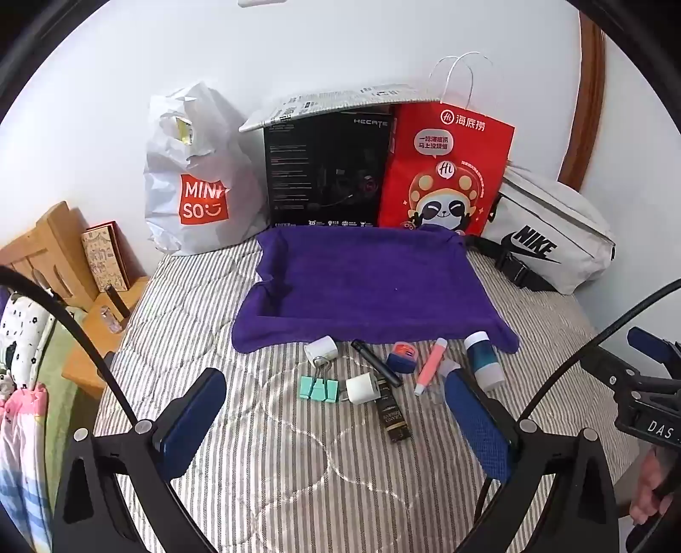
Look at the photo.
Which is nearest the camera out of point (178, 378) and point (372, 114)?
Point (178, 378)
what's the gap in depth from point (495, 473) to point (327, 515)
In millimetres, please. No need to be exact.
128 millimetres
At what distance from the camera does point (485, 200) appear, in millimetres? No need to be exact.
432 millimetres
